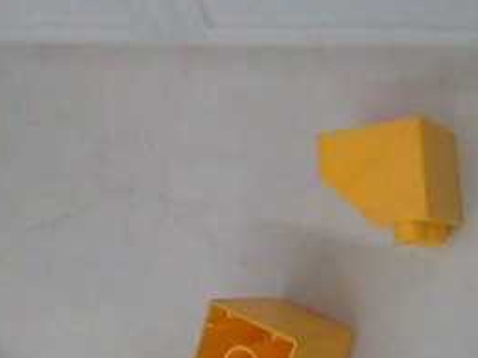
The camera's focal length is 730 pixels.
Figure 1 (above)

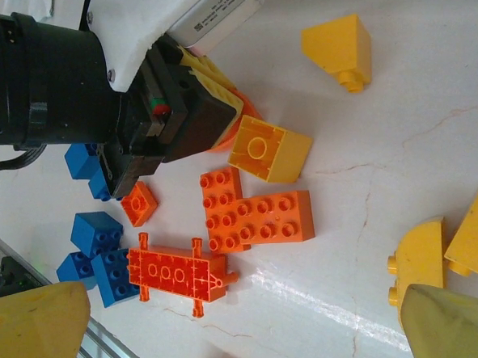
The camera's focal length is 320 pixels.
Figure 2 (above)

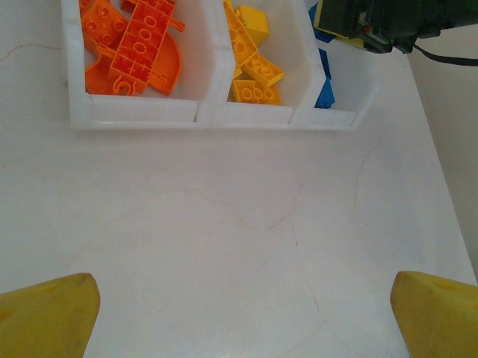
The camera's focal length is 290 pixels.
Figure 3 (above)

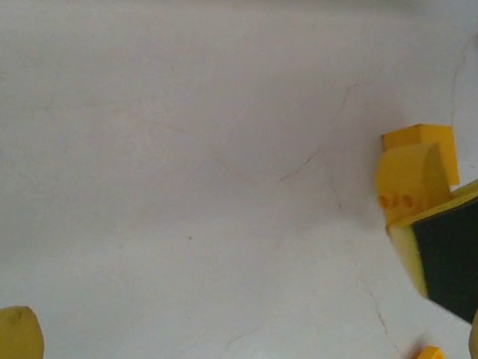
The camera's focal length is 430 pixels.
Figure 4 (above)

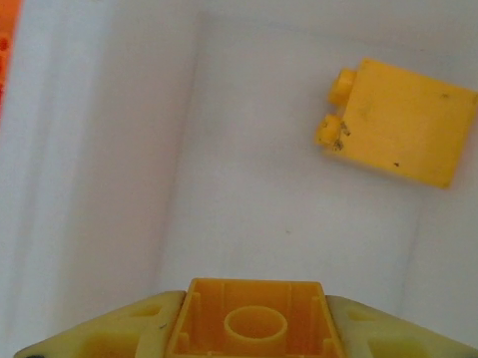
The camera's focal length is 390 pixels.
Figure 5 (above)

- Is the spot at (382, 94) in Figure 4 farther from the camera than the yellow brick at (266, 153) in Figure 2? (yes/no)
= Yes.
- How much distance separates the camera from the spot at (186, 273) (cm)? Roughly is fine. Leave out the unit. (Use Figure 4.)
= 21
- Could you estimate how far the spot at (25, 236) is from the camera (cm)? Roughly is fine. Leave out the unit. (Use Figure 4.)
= 18
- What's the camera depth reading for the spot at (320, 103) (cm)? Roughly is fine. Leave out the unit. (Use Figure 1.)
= 25
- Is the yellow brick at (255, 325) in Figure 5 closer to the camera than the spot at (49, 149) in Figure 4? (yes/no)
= Yes.
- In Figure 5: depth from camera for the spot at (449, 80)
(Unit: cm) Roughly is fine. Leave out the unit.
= 15
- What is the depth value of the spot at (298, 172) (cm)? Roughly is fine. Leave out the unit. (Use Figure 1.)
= 25
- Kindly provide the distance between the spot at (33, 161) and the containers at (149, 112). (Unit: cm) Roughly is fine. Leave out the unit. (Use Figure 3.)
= 10
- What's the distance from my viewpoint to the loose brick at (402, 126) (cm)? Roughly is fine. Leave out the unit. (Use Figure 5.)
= 13
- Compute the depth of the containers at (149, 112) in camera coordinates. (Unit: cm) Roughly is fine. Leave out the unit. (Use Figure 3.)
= 25
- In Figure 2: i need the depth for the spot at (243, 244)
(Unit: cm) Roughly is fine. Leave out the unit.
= 23
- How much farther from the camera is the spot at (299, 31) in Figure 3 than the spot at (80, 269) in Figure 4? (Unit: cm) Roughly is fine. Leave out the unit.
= 15
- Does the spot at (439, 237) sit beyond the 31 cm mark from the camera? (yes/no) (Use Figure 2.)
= No.
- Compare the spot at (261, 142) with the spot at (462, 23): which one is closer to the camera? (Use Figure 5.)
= spot at (462, 23)
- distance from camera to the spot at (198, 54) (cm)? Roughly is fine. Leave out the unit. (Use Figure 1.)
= 28
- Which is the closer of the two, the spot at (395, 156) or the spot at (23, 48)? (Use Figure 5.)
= spot at (23, 48)
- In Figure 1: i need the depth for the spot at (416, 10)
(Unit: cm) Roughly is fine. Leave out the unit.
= 20
